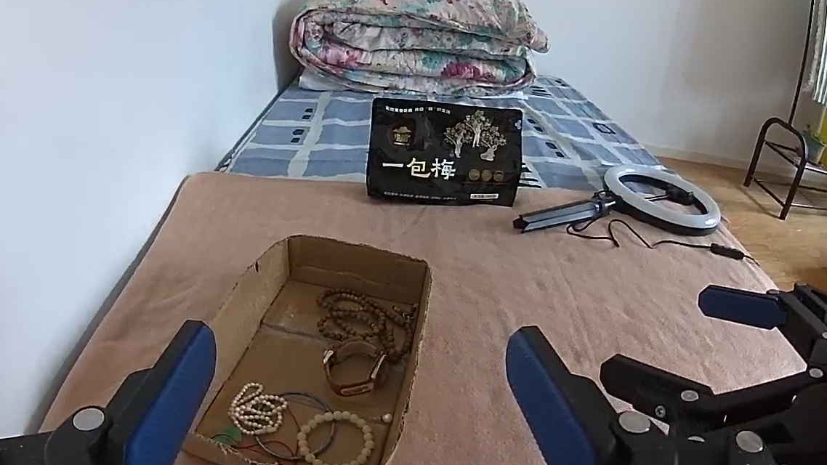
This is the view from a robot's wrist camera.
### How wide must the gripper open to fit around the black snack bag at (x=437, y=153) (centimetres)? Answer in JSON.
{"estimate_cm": 15.1}

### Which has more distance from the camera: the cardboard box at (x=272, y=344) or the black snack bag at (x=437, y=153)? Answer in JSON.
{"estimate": "black snack bag"}

